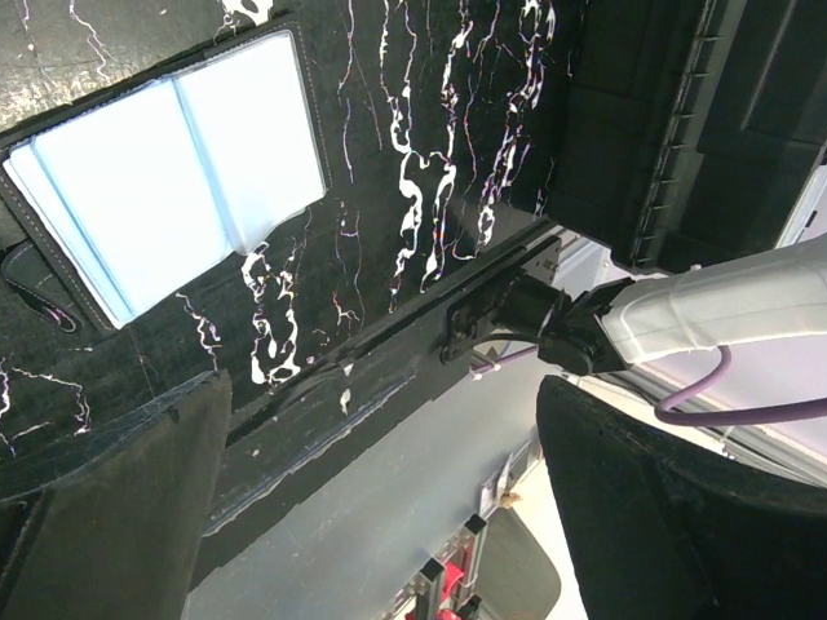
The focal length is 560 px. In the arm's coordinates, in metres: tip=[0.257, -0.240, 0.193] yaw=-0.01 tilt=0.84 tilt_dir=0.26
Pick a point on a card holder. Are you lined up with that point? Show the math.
Card holder: at (150, 180)
Spot straight below the gripper: (100, 189)
Offset right in the image ≈ 0.023 m
Offset up in the image ≈ -0.004 m
Image right, in the arm's axes = (cos(yaw), sin(yaw)) = (cos(-0.01), sin(-0.01)) = (1.000, -0.010)
Image up, in the arm's axes = (-sin(yaw), cos(yaw)) = (0.010, 1.000)
Move = offset right * image right + offset up * image up = 0.023 * (1.000, -0.010) + (-0.004) * (0.010, 1.000) = (0.023, -0.004) m
Goal = tip + move = (0.257, -0.240) + (0.023, -0.004) = (0.280, -0.244) m
Distance to move = sqrt(0.023^2 + (-0.004)^2) = 0.023 m
Lined up (within 0.02 m)? 0.023 >= 0.02, so no
